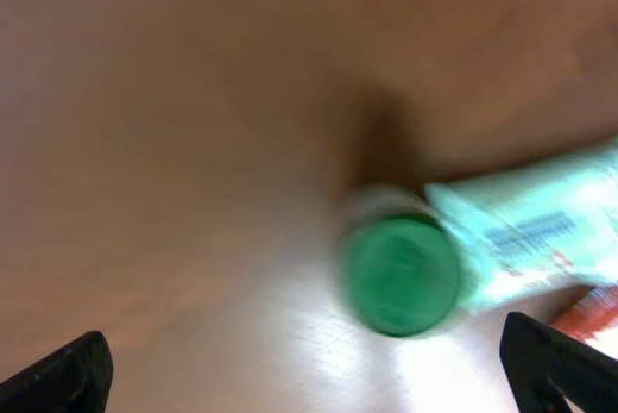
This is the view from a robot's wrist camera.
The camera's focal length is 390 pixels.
Along the direction of approach, how far does the green cap lie ahead of the tips (centimetres)?
=> Around 9.1 cm forward.
Give me the side offset to the green cap, measured from the fingertips. (Unit: centimetres)
=> About 5.3 cm to the right, I think.
